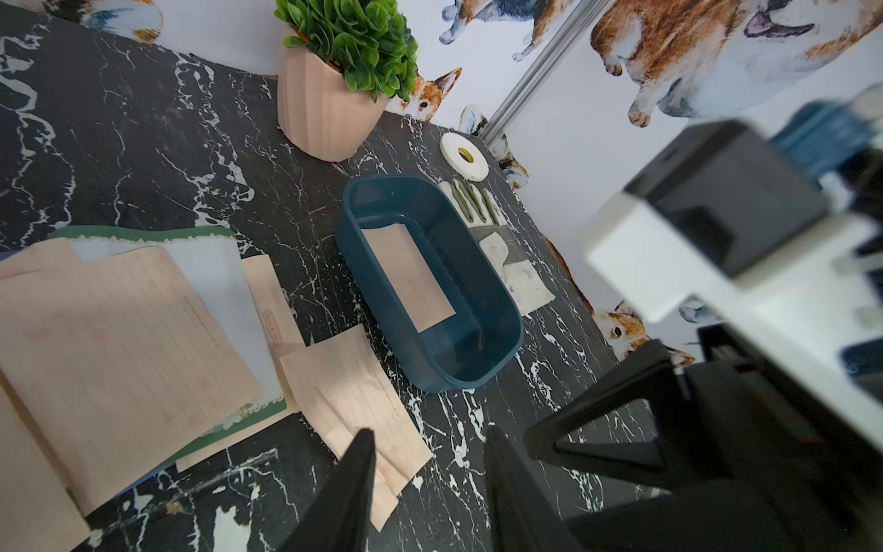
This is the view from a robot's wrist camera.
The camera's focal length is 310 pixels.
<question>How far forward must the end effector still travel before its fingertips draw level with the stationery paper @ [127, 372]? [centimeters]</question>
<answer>8.7</answer>
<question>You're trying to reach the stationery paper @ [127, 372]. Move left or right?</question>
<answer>left</answer>
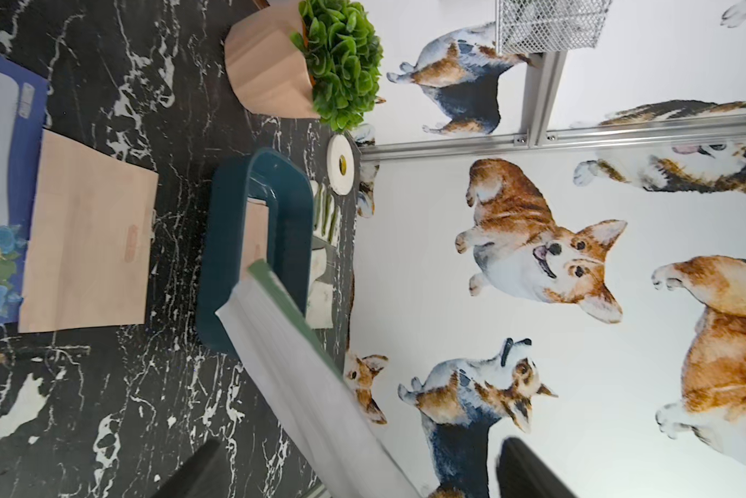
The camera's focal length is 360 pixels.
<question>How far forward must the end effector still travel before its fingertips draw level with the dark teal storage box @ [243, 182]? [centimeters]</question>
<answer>32.2</answer>
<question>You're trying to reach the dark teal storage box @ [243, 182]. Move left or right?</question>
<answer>left</answer>
